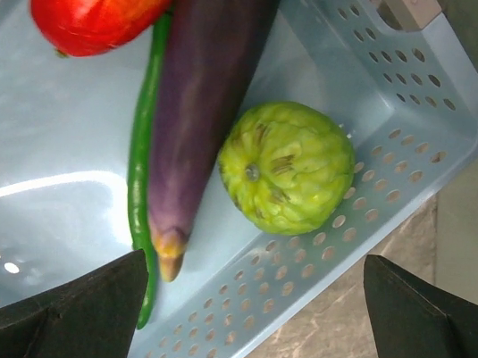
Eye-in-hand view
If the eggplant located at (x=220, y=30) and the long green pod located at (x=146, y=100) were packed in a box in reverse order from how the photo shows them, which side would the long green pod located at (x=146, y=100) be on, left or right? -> right
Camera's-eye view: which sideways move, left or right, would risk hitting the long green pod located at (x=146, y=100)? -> left
